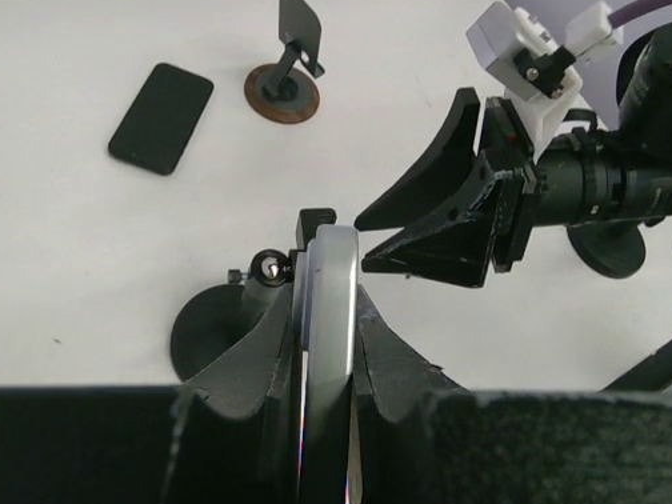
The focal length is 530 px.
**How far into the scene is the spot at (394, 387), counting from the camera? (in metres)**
Its depth is about 0.078 m.

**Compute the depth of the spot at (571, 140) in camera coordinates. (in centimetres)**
I'd estimate 31.2 cm.

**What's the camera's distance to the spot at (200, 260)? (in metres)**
0.513 m.

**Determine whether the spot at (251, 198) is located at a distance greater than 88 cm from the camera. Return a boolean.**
False

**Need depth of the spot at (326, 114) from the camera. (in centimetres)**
The depth is 64.7 cm.

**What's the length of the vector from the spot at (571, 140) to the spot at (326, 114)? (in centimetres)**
Best guess: 38.4 cm.

